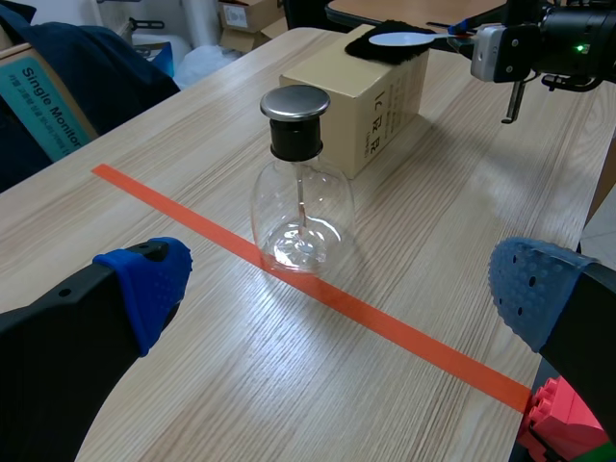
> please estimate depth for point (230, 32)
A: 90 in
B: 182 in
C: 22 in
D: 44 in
A
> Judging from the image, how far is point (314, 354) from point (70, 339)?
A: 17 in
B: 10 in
B
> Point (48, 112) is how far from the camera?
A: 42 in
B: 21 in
B
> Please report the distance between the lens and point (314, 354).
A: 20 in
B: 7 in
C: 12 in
C
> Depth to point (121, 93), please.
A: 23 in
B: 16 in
A
